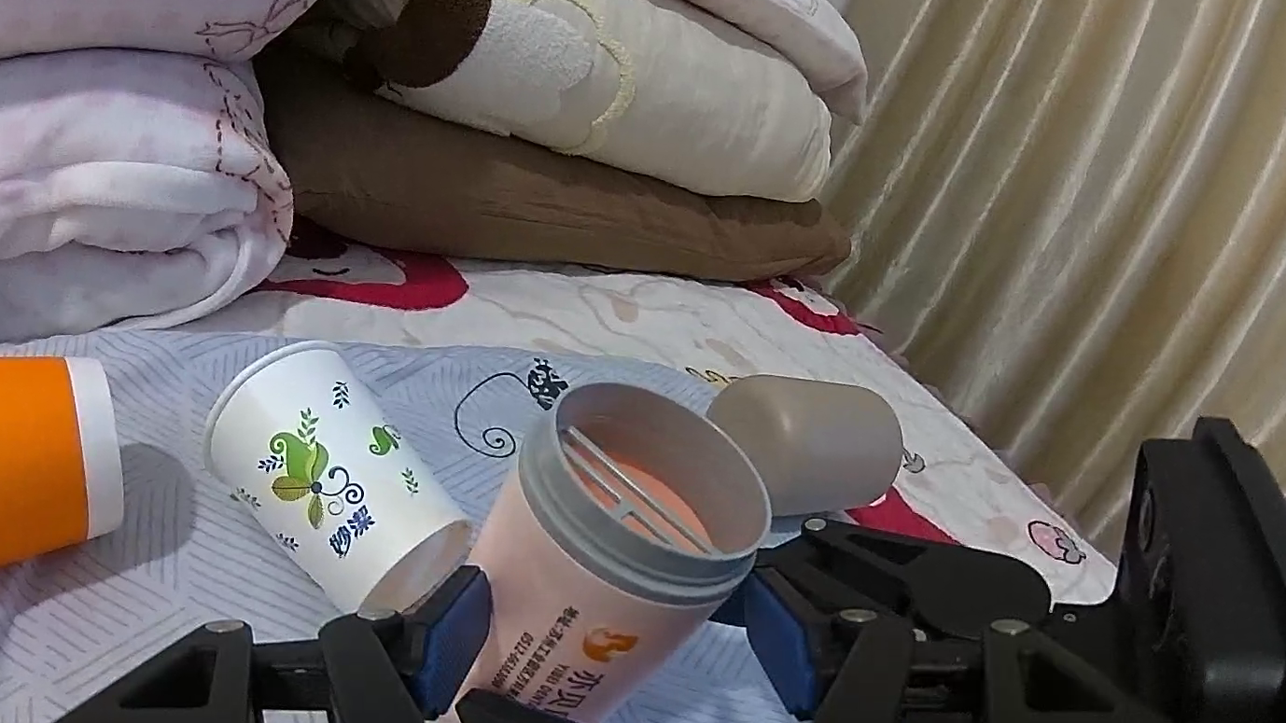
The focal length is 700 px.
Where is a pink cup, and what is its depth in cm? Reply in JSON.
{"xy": [592, 570], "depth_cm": 13.4}
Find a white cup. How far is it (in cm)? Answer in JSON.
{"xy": [301, 439], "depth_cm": 19.7}
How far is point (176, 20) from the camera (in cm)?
23.9
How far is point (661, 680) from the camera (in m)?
0.251
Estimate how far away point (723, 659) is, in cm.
27.4
